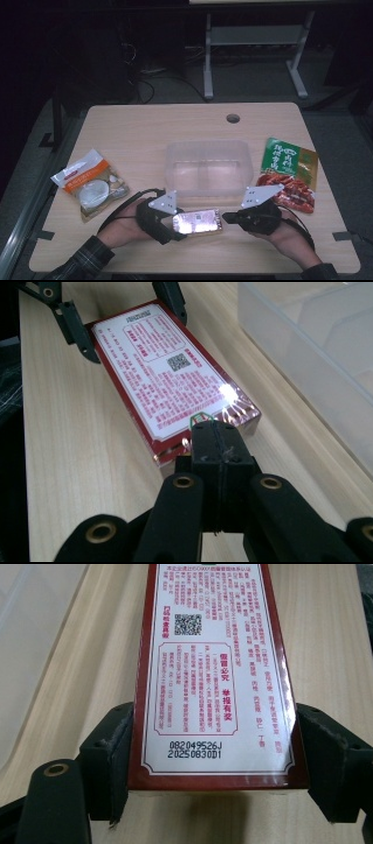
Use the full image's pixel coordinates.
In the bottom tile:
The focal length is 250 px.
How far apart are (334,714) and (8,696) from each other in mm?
167

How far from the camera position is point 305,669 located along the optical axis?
154 millimetres

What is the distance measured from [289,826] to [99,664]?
0.442ft

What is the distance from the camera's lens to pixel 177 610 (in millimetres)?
96

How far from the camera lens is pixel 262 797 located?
0.410 feet

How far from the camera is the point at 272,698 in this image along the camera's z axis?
81mm

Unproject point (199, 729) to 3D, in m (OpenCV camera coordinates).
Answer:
(0.004, 0.008, 0.077)

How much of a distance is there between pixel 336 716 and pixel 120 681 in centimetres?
12.6

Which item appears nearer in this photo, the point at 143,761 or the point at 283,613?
the point at 143,761

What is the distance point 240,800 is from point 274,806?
0.055 ft

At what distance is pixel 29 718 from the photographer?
139 millimetres

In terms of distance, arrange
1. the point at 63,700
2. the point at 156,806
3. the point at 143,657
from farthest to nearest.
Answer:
the point at 63,700
the point at 156,806
the point at 143,657

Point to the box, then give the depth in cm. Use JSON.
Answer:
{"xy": [215, 674], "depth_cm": 8.4}

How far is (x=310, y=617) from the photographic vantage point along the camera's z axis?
171 millimetres

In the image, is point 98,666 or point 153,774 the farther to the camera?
point 98,666

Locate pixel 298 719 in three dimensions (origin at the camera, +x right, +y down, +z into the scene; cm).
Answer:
(3.5, 0.5, 7.9)

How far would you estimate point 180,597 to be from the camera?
0.099 m

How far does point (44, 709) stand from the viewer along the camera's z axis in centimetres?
14.1
